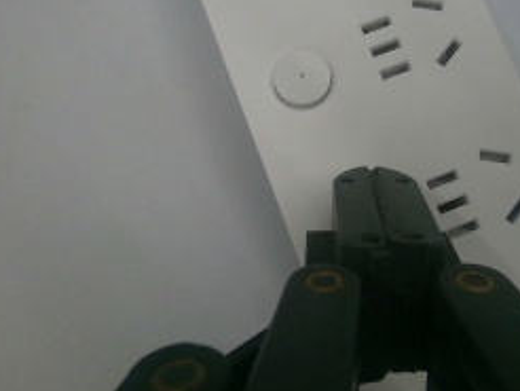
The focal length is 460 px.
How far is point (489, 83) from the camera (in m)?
0.112
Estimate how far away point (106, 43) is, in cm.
14.6
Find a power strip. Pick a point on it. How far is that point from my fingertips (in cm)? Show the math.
Where the fingertips would meet: pixel (354, 206), depth ≈ 11.2 cm
Power strip: pixel (377, 81), depth ≈ 11.2 cm
Ahead = object depth - fingertip depth = 11.2 - 11.2 = 0.0 cm
Right of the fingertips ≈ 0.5 cm
Down from the fingertips ≈ -3.0 cm
Distance = sqrt(ahead^2 + right^2 + down^2) = sqrt(0.0^2 + 0.5^2 + (-3.0)^2) = 3.0 cm
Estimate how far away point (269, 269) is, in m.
0.137
